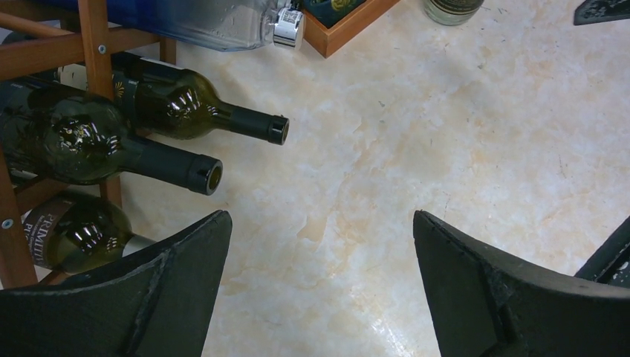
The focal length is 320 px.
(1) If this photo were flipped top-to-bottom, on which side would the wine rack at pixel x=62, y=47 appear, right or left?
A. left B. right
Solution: A.
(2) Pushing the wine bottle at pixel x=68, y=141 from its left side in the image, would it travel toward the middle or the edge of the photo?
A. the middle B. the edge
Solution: A.
